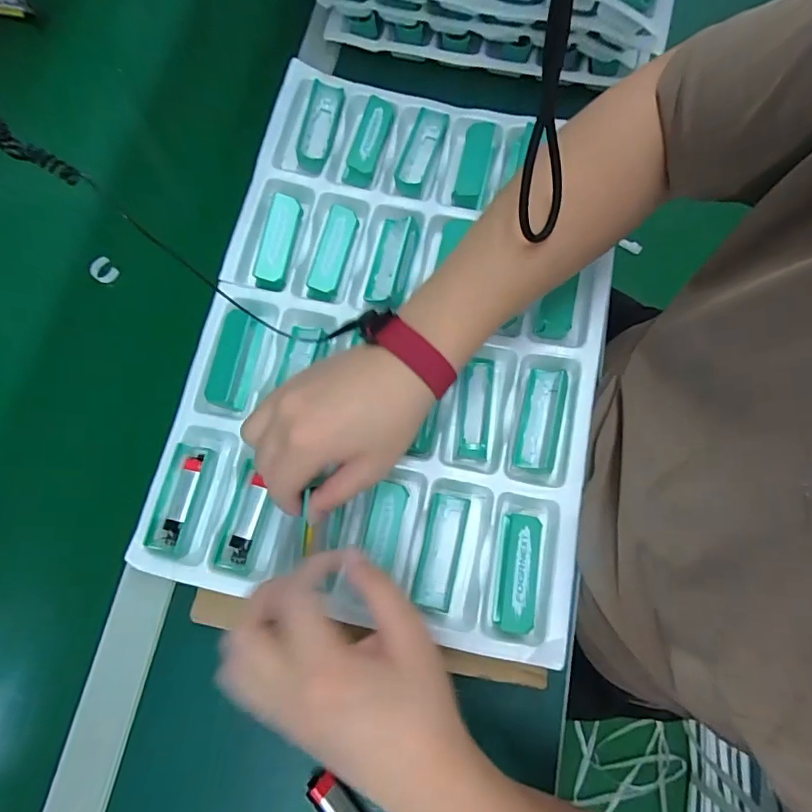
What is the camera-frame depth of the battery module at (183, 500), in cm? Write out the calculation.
Opposite edges: (196, 453), (165, 545)
Real size across the line of sight ~ 7.4 cm
Size in pixels = sqrt((196 - 165)**2 + (545 - 453)**2) = 97 px
Focal length ~ 490 px
Depth = focal length * real size / size in pixels = 490 * 7.4 / 97 = 37.4 cm
